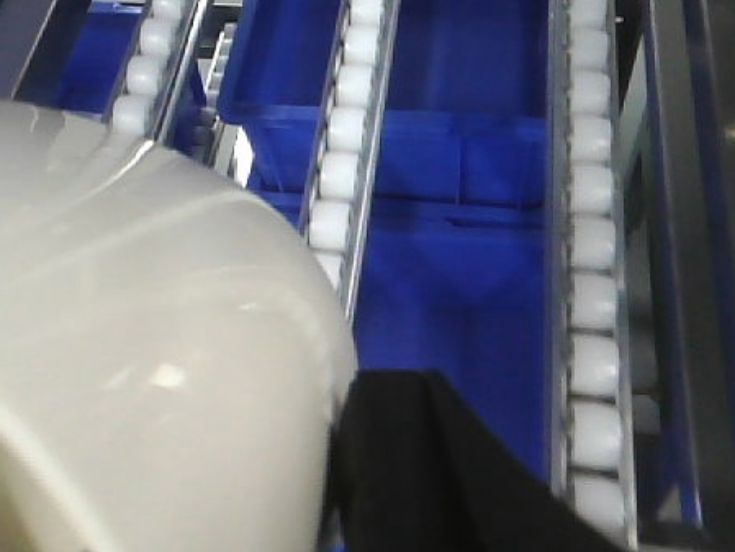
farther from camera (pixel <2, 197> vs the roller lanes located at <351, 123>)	the roller lanes located at <351, 123>
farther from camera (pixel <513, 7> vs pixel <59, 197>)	pixel <513, 7>
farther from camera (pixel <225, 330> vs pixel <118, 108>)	pixel <118, 108>
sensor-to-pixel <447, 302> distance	0.977 meters
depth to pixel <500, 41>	0.962 meters
